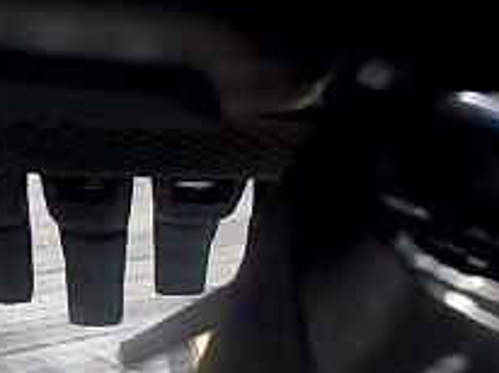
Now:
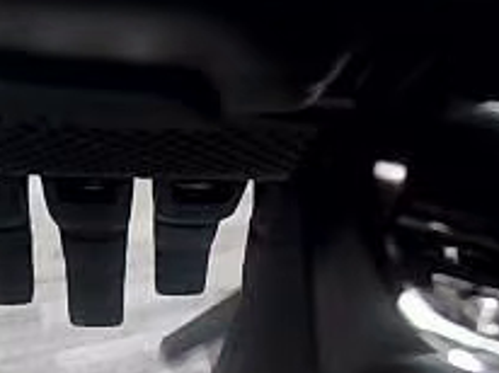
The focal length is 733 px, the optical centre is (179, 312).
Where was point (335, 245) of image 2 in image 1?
on the gripper
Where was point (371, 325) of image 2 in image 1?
on the gripper
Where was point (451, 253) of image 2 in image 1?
on the gripper
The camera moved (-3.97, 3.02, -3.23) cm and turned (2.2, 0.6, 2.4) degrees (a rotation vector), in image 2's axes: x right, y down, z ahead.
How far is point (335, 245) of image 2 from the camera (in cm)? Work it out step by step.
Match in image 1: it moves with the camera, so can't triangulate
Depth by eye ≈ 5.7 cm
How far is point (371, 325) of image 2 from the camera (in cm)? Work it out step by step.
Match in image 1: it moves with the camera, so can't triangulate
Depth by eye ≈ 5.2 cm
